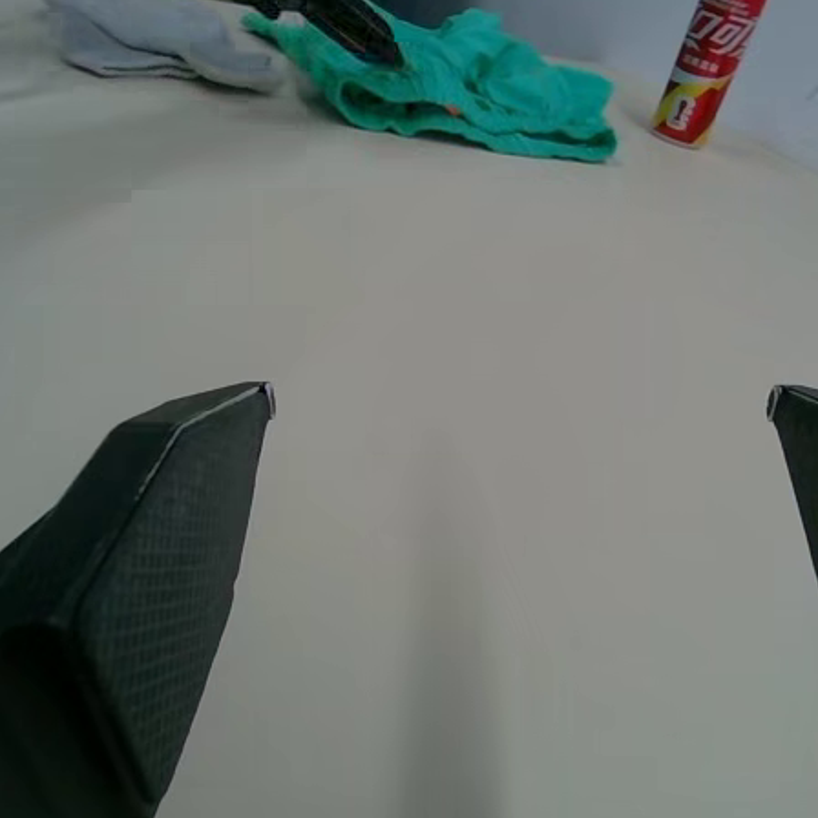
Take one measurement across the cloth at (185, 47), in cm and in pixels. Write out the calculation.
Physical size ~ 15.7 cm
Edges: (52, 11), (284, 75)
Size in pixels = sqrt((284 - 52)**2 + (75 - 11)**2) = 241 px
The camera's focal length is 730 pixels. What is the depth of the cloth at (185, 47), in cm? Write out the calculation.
Depth = focal length * physical size / size in pixels = 730 * 15.7 / 241 = 47.6 cm
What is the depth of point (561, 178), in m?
0.476
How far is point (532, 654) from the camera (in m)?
0.160
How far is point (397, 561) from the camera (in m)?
0.173
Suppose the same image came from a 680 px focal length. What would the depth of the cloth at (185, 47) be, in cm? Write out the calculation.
Depth = focal length * physical size / size in pixels = 680 * 15.7 / 241 = 44.3 cm
